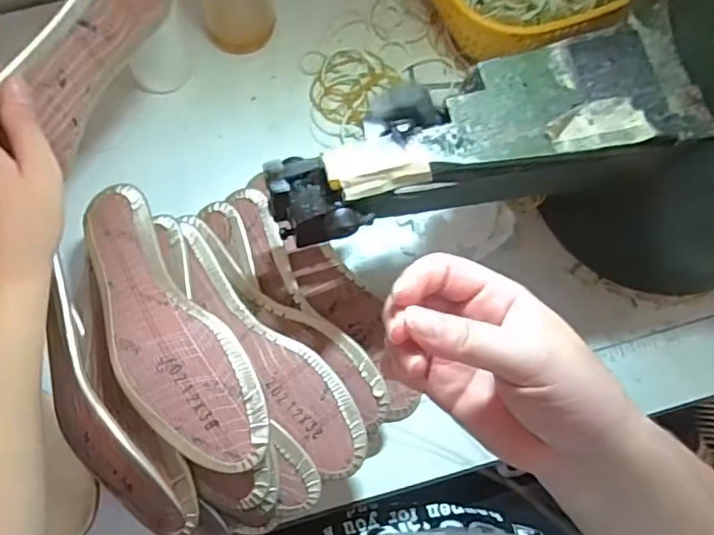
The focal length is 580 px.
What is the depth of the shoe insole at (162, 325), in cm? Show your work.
Edge pixels: (86, 209), (256, 468)
Actual size: about 21.6 cm
Size in the image = sqrt((256 - 86)^2 + (468 - 209)^2) = 310 px
Distance from the camera = focal length * actual size / size in the image = 580 * 21.6 / 310 = 40.4 cm
